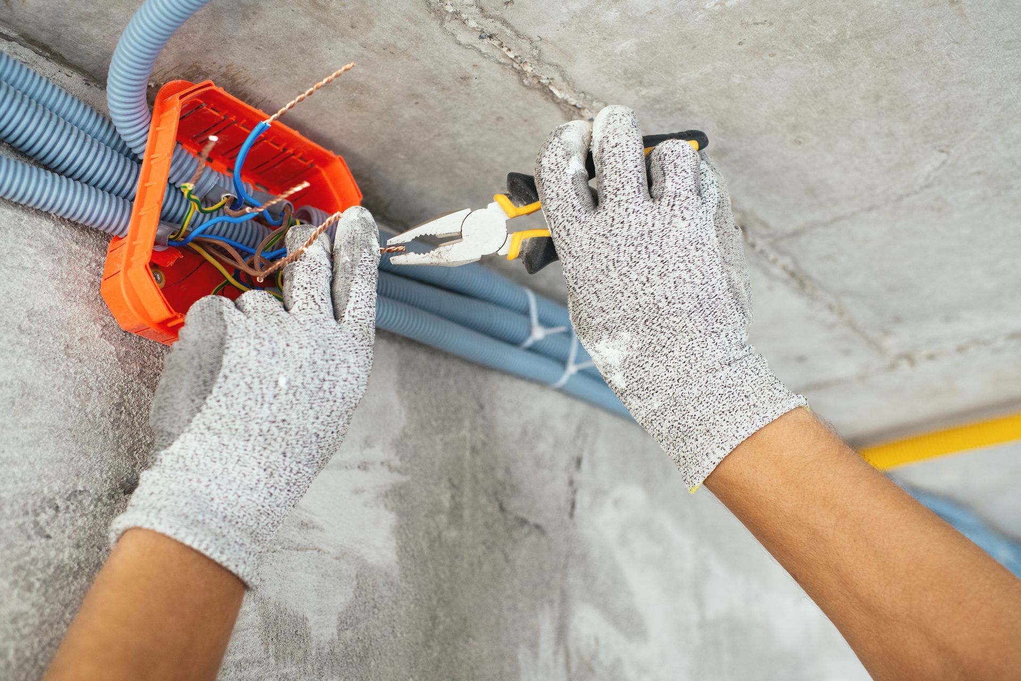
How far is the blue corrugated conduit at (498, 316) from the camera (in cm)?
65.1
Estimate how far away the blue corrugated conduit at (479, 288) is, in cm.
66.0
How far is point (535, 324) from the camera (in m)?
0.690
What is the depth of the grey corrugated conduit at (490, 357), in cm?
64.7
